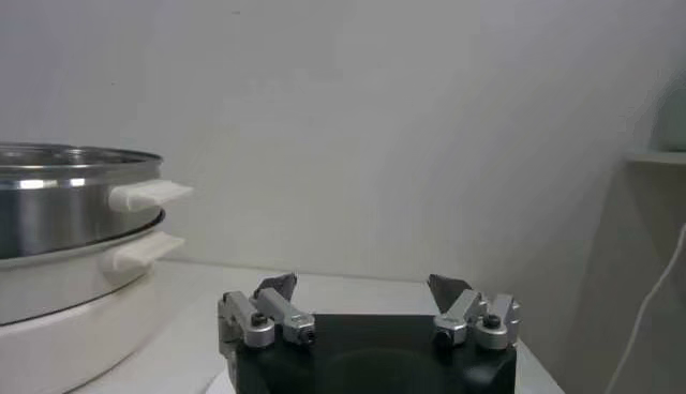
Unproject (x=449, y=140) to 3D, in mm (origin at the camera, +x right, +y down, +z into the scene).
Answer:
(184, -103, 627)

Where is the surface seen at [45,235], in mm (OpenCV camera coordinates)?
(-250, 30, 288)

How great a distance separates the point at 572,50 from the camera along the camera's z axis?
0.596m

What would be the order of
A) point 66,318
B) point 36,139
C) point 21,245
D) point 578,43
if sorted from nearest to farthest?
point 21,245 → point 66,318 → point 578,43 → point 36,139

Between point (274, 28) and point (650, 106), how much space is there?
67.1cm

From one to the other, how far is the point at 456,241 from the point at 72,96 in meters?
0.765

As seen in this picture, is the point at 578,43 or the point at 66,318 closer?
the point at 66,318

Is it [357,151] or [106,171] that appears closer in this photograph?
[106,171]

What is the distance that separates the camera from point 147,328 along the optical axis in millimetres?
426

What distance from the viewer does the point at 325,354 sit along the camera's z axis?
0.445 feet

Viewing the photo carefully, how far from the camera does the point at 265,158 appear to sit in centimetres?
64.4

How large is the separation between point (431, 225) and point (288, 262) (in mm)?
280

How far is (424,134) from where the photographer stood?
0.626 m

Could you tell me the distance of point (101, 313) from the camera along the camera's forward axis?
344 millimetres

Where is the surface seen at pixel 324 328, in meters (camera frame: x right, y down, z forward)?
(-0.010, 0.058, 0.156)

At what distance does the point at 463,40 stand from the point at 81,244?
60.8 centimetres

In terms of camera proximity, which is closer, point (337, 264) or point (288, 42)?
point (288, 42)

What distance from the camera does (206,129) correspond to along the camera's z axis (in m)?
0.641

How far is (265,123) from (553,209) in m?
0.552

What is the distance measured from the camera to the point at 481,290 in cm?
67.7

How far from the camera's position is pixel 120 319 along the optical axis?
1.214 feet

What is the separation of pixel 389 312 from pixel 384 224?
0.167m

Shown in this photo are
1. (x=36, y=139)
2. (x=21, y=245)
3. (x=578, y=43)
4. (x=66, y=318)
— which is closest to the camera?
(x=21, y=245)
